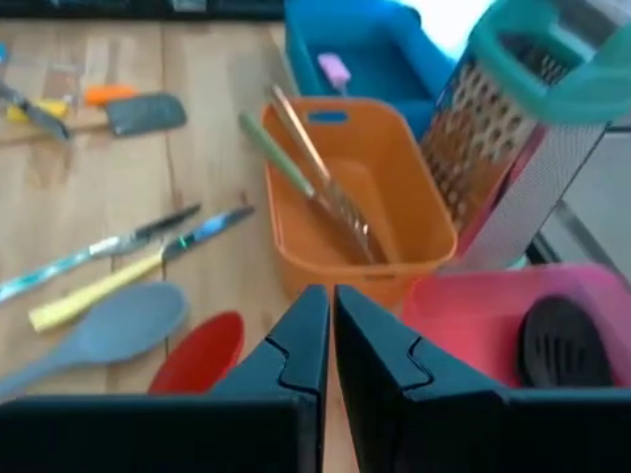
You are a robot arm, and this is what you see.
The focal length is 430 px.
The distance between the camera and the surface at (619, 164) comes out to 206.6 cm.
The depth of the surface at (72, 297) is 33.4 cm.
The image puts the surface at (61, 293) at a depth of 34.4 cm.
